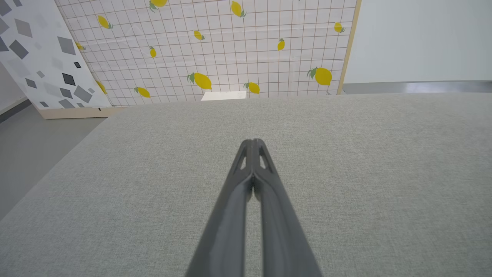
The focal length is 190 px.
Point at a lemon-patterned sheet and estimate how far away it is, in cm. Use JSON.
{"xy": [170, 50], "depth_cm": 87.0}
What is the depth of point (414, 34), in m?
0.89
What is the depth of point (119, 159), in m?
0.31
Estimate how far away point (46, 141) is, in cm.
106.7
